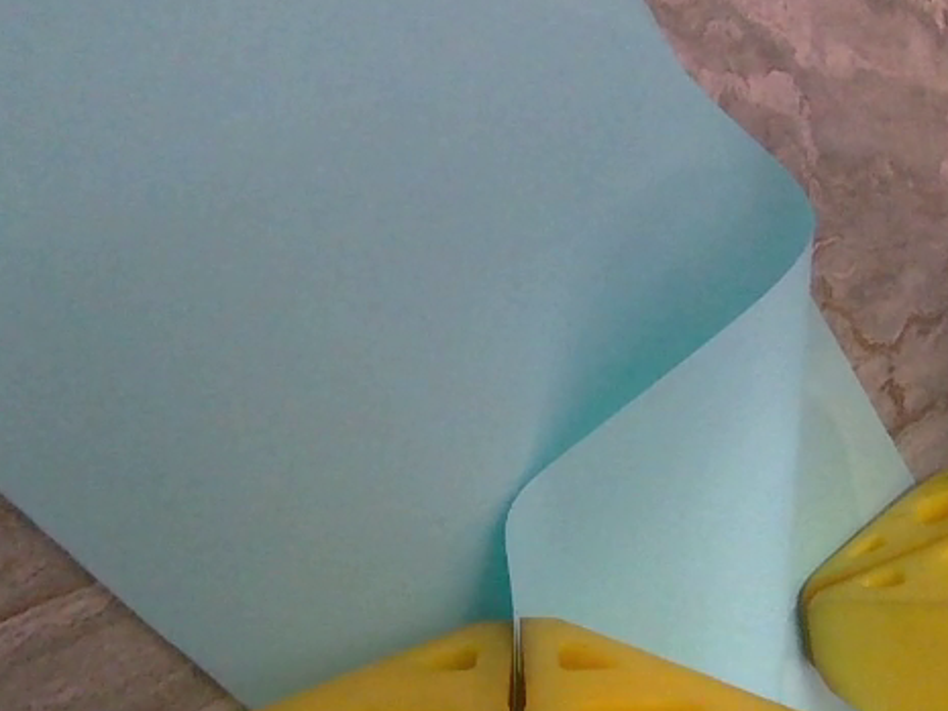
- State whether the paper at (282, 204) appears left or right of the gripper.
= left
- Given the gripper's current pointing direction, how far ahead of the fingertips is the paper at (282, 204)? (in cm)
= 1.4
- Check the wrist cam and decide if the hand goes up or down to aim at the paper at (282, 204).
= up
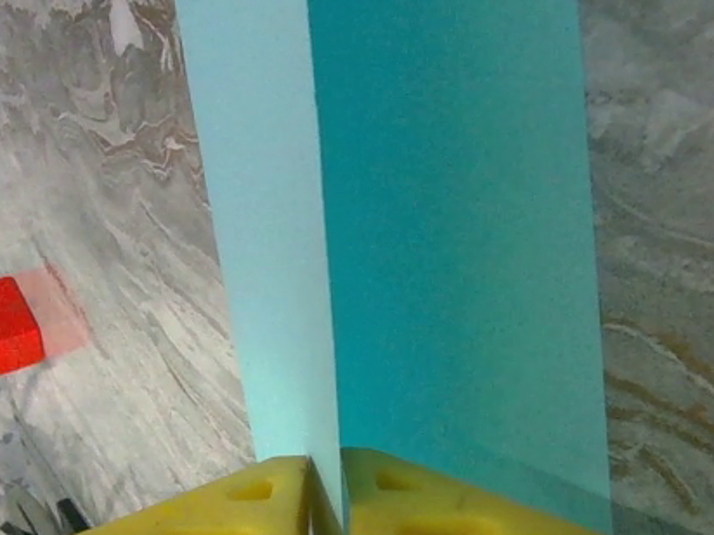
- State whether the red block at (6, 319) appears left or right of the gripper.
= left
- Given the gripper's current pointing direction, how far ahead of the fingertips is the red block at (6, 319)? (in cm)
= 29.6
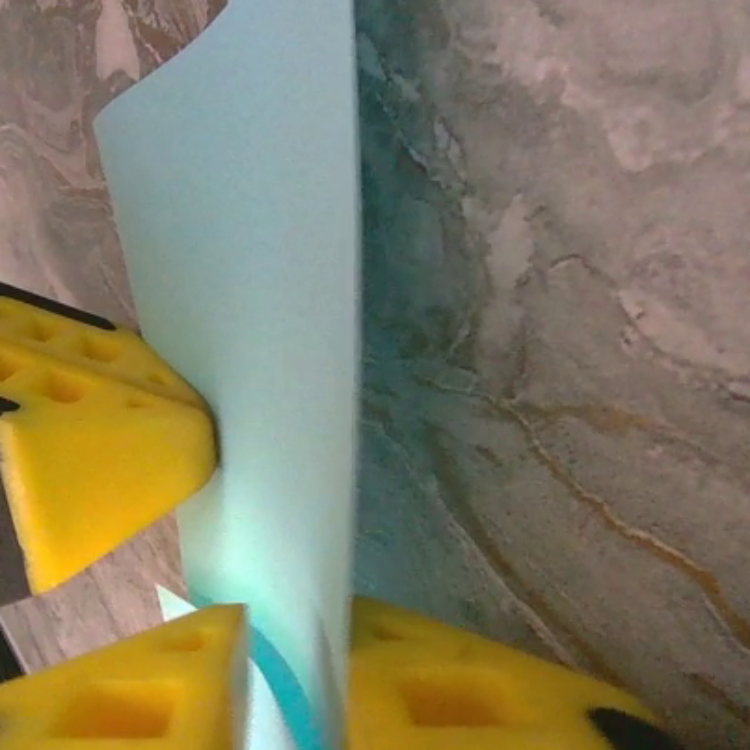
- Given the gripper's current pointing direction, how far ahead of the fingertips is the paper at (231, 146)? (in cm)
= 4.9
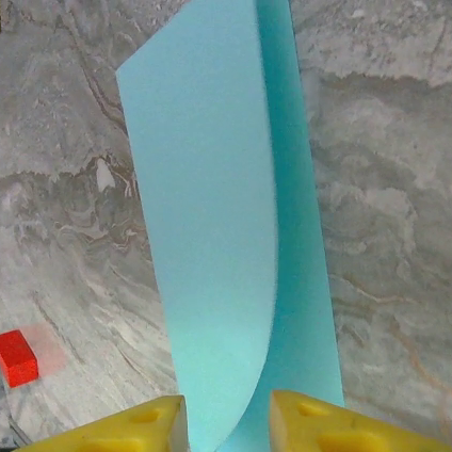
- Given the gripper's current pointing direction, how far ahead of the fingertips is the small red block? (in cm)
= 28.5
